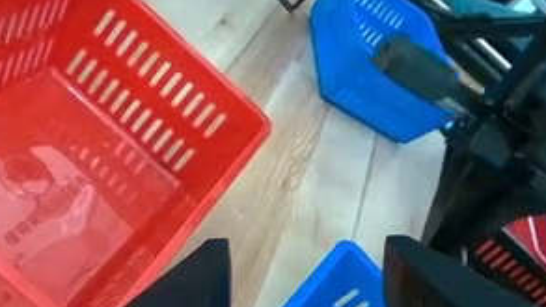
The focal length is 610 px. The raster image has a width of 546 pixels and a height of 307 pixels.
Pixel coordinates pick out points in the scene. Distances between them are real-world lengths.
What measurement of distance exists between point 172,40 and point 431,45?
1.157 ft

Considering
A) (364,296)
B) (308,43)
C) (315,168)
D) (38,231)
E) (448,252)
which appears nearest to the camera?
(38,231)

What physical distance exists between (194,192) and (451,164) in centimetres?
14.0

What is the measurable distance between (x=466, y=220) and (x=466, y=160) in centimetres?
3.9

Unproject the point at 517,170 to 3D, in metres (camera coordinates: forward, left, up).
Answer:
(0.313, -0.125, -0.009)

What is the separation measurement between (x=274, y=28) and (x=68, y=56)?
0.237m

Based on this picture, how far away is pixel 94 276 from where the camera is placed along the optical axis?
0.244 metres

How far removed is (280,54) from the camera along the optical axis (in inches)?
18.81

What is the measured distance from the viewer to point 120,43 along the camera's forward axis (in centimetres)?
28.6

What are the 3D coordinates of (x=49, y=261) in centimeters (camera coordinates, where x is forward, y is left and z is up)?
(23.5, 8.9, -4.3)

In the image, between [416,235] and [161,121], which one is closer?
[161,121]

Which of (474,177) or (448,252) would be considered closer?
(474,177)

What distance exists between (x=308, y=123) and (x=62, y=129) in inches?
7.81

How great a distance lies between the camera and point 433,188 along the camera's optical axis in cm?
50.0

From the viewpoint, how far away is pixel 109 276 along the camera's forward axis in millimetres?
246

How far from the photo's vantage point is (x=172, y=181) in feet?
0.997

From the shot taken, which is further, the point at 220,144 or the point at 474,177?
the point at 474,177

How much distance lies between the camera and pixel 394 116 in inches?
18.80

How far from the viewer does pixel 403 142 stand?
0.507m

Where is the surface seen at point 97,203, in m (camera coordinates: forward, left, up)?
(0.268, 0.079, -0.023)

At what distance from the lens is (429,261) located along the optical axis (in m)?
0.094

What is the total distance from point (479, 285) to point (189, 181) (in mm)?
226

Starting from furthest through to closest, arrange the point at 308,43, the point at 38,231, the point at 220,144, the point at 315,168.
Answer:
the point at 308,43 > the point at 315,168 > the point at 220,144 > the point at 38,231
